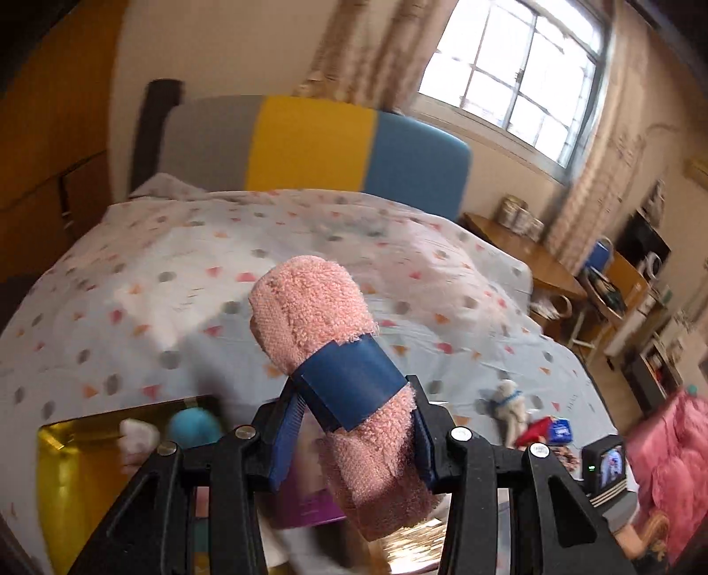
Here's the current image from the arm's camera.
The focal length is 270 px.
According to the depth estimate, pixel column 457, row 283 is 53.7 centimetres from the camera.
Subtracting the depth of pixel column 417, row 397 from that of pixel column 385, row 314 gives 42.3 centimetres.
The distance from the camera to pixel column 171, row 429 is 20.4 centimetres.
